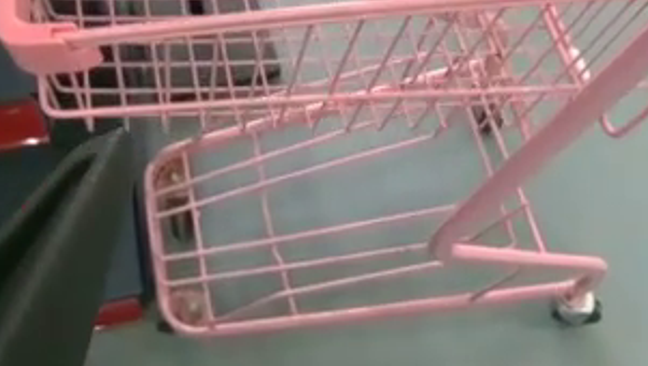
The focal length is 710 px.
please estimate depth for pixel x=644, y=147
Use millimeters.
Around 1233mm.
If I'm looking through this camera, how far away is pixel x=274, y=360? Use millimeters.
The depth is 1045mm.
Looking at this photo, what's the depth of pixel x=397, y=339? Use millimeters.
Somewhere near 1074mm.
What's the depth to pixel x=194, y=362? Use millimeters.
Estimated at 1034mm.
